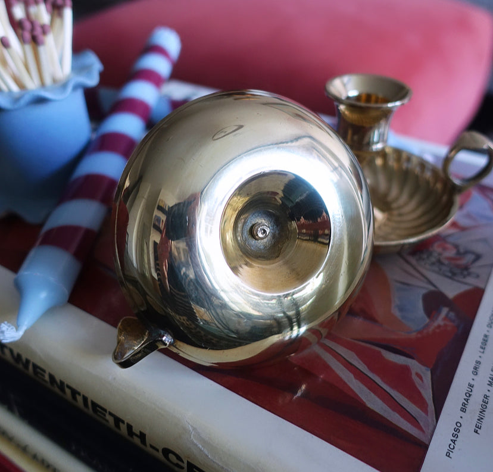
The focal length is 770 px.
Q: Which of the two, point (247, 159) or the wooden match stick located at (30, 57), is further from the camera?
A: The wooden match stick located at (30, 57).
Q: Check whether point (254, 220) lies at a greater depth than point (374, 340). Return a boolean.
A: False
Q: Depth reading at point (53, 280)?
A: ~29 centimetres.
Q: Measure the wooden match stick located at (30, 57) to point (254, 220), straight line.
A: ~13 centimetres.
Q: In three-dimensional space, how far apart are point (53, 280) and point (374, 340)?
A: ~12 centimetres.
